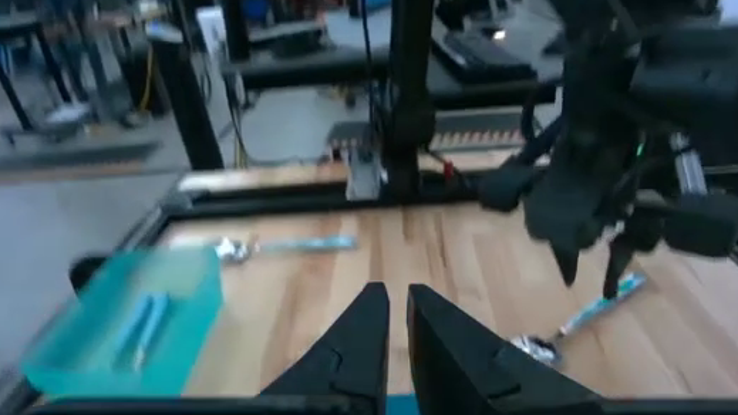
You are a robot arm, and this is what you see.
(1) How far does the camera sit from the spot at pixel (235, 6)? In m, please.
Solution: Roughly 0.98 meters.
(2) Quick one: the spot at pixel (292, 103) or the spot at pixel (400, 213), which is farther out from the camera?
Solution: The spot at pixel (292, 103).
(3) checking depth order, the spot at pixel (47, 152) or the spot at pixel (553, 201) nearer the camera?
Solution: The spot at pixel (553, 201).
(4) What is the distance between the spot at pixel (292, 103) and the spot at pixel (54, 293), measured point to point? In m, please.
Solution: Roughly 2.55 meters.
